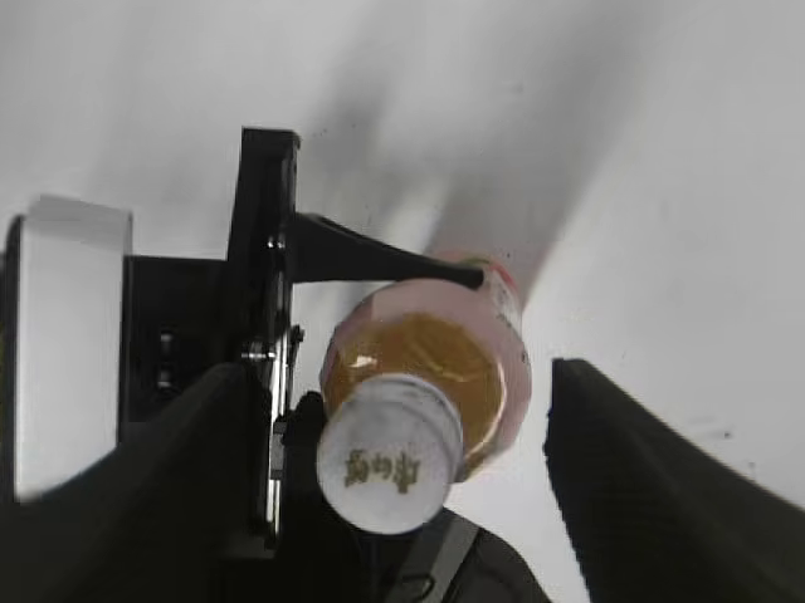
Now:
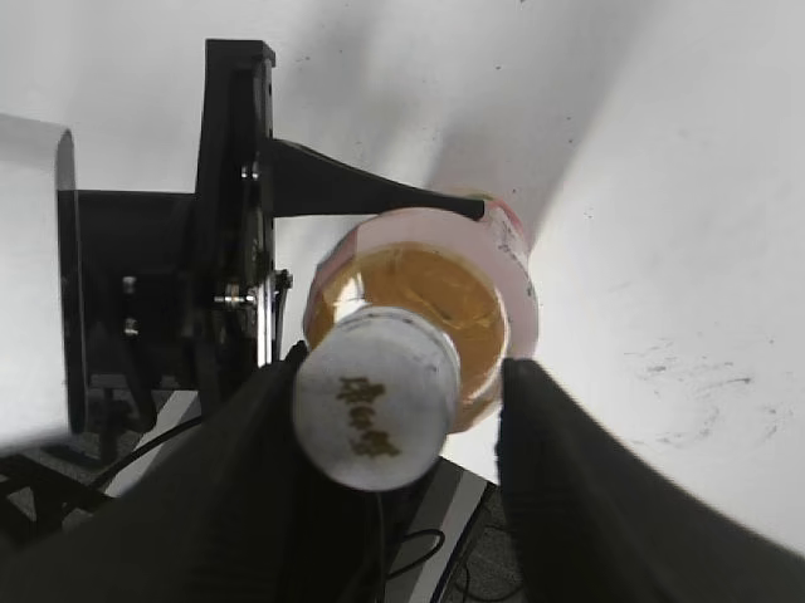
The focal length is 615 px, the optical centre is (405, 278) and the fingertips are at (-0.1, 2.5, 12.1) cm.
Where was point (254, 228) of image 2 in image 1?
[275, 290]
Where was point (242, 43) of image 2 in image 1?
[275, 132]
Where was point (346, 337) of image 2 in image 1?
[363, 400]
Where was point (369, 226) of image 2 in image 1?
[382, 296]
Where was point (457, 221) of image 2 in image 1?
[458, 291]
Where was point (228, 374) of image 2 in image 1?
[249, 424]
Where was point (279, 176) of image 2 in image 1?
[303, 246]
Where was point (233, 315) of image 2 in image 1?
[254, 369]
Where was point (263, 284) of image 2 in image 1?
[280, 340]
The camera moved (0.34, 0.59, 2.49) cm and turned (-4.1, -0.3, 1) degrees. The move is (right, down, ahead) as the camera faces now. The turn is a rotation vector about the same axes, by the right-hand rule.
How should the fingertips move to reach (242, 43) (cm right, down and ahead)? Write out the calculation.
Match in image 1: (275, 132)
Lens distortion: small
Without the rotation = (275, 132) rotated by (4.1, 0.3, -1) degrees = (273, 87)
Parallax in y = 87 − 43 = 44 px
Pixels from centre = 87 − 278 = -191 px
Depth = (focal length × move down − pixels from centre × move ahead) / parallax = (615 × 0.59 − (-191) × 2.49) / 44 = (362.85 − (-475.59)) / 44 = 838.44 / 44 = 19.1 cm
Right of the camera = (x − centre x) × depth / focal length = (242 − 405) × 19.1 / 615 = -5.1 cm
Down from the camera = (y − centre y) × depth / focal length = (43 − 278) × 19.1 / 615 = -7.3 cm
From the fingertips = (right, down, depth) − fingertips = (-5.1, -7.3, 19.1) − (-0.1, 2.5, 12.1) = (-5.0, -9.8, 7.0) cm
Between the fingers? no
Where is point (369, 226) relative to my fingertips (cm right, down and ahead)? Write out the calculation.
Match in image 1: (382, 296)
Lens distortion: small
Without the rotation = (382, 296) rotated by (4.1, 0.3, -1) degrees = (385, 252)
Parallax in y = 252 − 226 = 26 px
Pixels from centre = 252 − 278 = -26 px
Depth = (focal length × move down − pixels from centre × move ahead) / parallax = (615 × 0.59 − (-26) × 2.49) / 26 = (362.85 − (-64.74)) / 26 = 427.59 / 26 = 16.4 cm
Right of the camera = (x − centre x) × depth / focal length = (369 − 405) × 16.4 / 615 = -1.0 cm
Down from the camera = (y − centre y) × depth / focal length = (226 − 278) × 16.4 / 615 = -1.4 cm
From the fingertips = (right, down, depth) − fingertips = (-1.0, -1.4, 16.4) − (-0.1, 2.5, 12.1) = (-0.9, -3.9, 4.3) cm
Between the fingers? no
